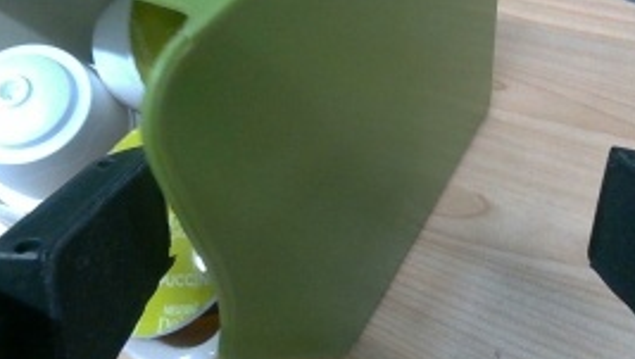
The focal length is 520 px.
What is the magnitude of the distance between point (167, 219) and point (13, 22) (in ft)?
0.417

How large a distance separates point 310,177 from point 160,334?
42mm

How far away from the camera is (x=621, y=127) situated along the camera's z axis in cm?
20.0

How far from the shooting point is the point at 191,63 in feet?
0.226

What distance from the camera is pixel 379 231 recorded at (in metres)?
0.152

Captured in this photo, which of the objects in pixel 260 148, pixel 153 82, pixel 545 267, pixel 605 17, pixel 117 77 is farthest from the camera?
pixel 605 17

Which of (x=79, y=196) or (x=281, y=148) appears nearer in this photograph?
(x=79, y=196)

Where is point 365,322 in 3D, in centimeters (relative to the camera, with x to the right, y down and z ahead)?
(1.5, 4.6, 16.9)

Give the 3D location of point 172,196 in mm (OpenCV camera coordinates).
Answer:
(-21, 2, 76)

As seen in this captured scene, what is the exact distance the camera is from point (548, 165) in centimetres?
19.6

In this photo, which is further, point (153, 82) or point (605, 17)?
point (605, 17)

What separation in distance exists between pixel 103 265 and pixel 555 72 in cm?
21.3

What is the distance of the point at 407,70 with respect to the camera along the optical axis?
0.131m

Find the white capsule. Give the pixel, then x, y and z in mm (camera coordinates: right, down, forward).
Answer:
(20, 103), at (-80, -21, 140)

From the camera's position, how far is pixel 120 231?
0.240 ft

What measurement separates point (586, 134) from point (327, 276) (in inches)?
5.22

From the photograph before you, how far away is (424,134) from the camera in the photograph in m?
0.158

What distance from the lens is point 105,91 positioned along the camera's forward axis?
0.152 m
